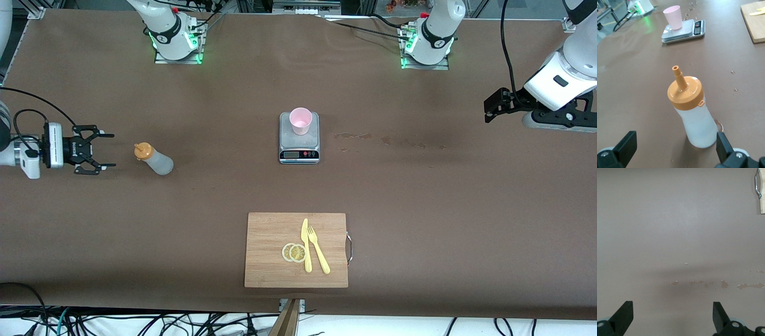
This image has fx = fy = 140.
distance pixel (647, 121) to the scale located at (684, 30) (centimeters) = 42.8
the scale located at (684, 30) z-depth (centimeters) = 61.1
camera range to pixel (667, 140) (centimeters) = 32.2
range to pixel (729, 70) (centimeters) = 41.7
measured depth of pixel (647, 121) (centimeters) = 37.6
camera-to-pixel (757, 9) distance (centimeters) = 59.7
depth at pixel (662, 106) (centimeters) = 39.7
